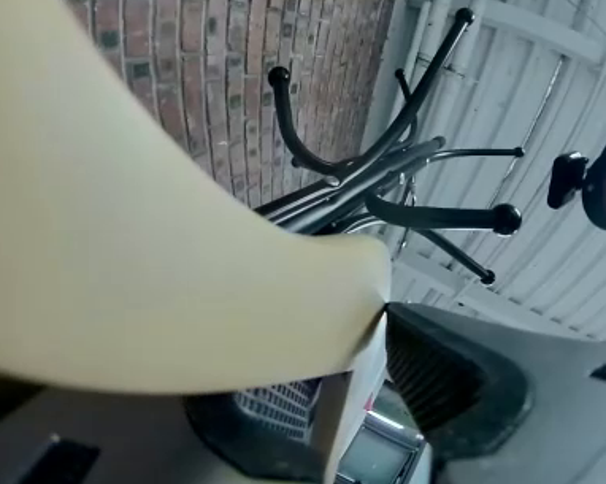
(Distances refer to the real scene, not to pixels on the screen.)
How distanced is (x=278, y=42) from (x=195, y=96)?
11.63 inches

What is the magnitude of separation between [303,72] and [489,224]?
0.82m

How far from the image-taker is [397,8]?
0.80 m

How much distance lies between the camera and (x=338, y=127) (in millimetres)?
1069

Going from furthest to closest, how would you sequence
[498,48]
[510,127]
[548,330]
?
[548,330]
[510,127]
[498,48]

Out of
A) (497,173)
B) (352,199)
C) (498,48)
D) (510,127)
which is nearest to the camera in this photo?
(352,199)

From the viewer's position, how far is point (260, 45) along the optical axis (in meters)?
0.52

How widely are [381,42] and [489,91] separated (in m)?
0.75

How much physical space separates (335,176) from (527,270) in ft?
7.10

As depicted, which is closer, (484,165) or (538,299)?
(484,165)

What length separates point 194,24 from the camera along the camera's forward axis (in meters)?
0.38

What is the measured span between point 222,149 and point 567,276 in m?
2.42

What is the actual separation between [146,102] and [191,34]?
17.6cm

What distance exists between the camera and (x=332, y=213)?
0.17 m

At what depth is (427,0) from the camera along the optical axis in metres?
0.63

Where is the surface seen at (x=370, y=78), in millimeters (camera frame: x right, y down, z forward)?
(328, -850, 1021)

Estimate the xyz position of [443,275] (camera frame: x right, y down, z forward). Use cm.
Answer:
(117.7, 33.3, 185.5)

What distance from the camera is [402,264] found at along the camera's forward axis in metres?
1.94

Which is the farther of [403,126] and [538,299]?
[538,299]

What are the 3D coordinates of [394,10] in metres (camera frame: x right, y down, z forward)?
(0.417, -1.172, 0.794)

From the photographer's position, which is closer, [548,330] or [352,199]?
[352,199]

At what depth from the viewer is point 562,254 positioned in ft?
3.85

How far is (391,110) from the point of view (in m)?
1.08
